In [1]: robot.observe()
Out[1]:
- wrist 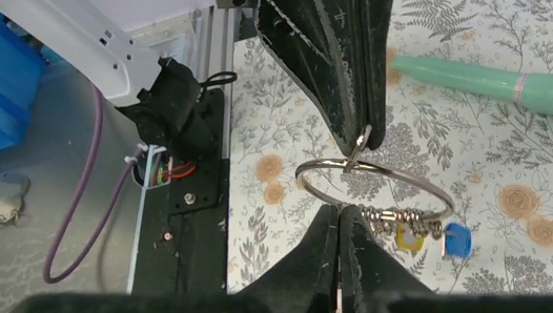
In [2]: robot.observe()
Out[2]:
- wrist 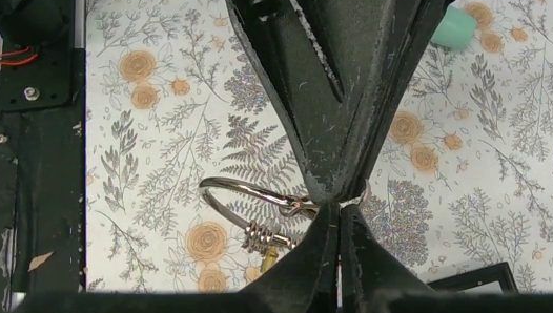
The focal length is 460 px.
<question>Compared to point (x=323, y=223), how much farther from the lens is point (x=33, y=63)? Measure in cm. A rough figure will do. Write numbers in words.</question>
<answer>forty-one centimetres</answer>
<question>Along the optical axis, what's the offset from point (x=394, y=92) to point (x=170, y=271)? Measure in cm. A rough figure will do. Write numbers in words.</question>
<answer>thirty centimetres</answer>
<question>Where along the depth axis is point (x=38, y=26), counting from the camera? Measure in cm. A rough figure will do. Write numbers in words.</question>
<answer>fifty-one centimetres</answer>
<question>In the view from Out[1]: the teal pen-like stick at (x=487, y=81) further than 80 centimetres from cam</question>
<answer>no</answer>
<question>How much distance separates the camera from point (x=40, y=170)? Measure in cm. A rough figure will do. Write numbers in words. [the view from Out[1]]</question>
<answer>seventy-six centimetres</answer>
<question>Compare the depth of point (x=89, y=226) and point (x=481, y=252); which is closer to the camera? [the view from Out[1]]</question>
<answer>point (x=481, y=252)</answer>
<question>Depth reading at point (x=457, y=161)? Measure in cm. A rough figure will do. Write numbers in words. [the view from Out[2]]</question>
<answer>forty-seven centimetres</answer>
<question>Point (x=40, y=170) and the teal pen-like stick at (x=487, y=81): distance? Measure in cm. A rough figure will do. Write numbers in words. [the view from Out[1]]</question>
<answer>sixty-seven centimetres</answer>
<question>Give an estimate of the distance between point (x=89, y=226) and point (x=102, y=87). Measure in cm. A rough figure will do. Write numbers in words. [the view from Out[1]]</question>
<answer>twenty-three centimetres</answer>
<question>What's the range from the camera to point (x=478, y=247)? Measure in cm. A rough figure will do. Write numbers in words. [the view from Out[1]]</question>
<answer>forty-four centimetres</answer>
